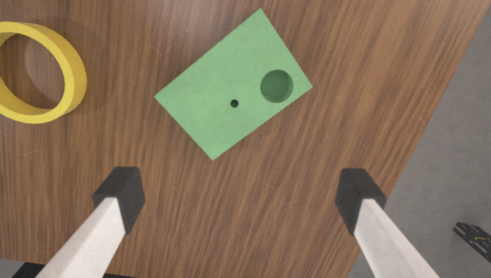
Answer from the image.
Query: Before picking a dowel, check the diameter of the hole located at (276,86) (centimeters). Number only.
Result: 3
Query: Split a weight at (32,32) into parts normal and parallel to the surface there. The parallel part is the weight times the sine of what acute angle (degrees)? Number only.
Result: 1
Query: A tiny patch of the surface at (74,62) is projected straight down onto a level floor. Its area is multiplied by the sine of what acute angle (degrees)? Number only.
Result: 0
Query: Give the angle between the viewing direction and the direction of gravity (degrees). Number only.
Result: 22
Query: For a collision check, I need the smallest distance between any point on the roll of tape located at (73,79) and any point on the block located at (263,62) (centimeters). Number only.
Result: 7
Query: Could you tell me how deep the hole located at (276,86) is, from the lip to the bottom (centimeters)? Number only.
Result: 2
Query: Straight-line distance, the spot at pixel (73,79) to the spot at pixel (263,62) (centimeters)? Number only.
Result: 18
